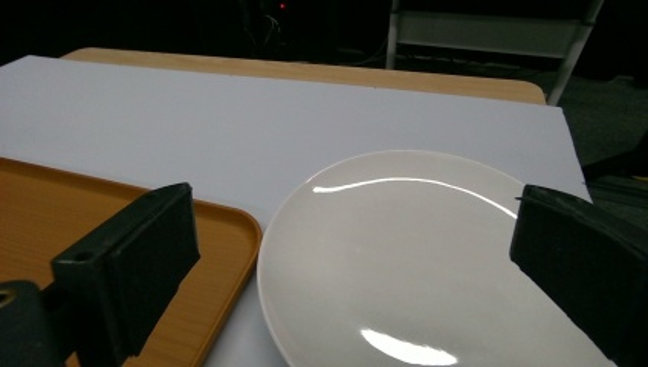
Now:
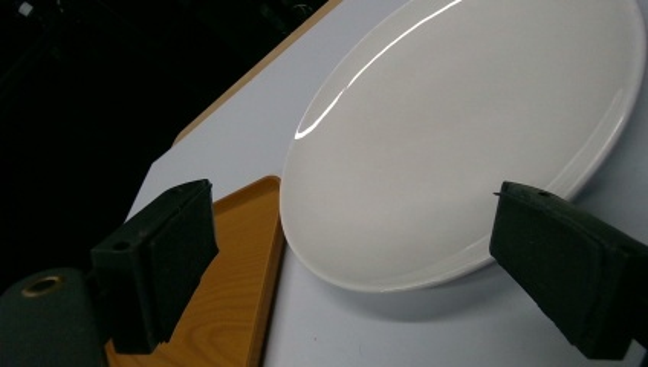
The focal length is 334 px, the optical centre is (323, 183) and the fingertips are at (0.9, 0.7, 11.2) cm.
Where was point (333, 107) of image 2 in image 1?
[359, 187]
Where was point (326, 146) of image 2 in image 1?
[332, 215]
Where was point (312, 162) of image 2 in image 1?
[312, 223]
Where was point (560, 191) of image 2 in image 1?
out of view
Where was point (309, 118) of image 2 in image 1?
[326, 177]
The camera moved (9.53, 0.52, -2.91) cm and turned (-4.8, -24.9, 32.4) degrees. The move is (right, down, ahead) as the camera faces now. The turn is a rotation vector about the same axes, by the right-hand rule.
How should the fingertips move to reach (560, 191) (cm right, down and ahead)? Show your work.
Same point in image 1: out of view, so can't triangulate
Depth by eye: about 10.9 cm
Right of the camera = (x - centre x) * depth / focal length = (560 - 323) * 10.9 / 334 = 7.7 cm
Down from the camera = (y - centre y) * depth / focal length = (191 - 183) * 10.9 / 334 = 0.3 cm
From the fingertips = (right, down, depth) - fingertips = (7.7, 0.3, 10.9) - (0.9, 0.7, 11.2) = (6.8, -0.4, -0.3) cm
Between the fingers? no
